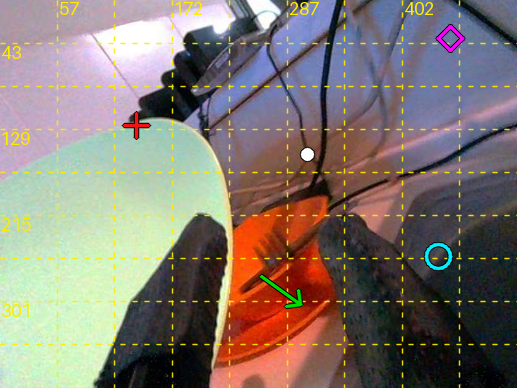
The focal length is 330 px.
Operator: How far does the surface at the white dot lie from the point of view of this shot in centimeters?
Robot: 44.7 centimeters
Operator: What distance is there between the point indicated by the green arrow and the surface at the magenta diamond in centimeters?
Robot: 27.5 centimeters
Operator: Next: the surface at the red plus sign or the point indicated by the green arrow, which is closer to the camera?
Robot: the surface at the red plus sign
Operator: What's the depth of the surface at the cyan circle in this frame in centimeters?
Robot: 25.4 centimeters
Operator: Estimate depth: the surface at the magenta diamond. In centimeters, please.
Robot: 29.0 centimeters
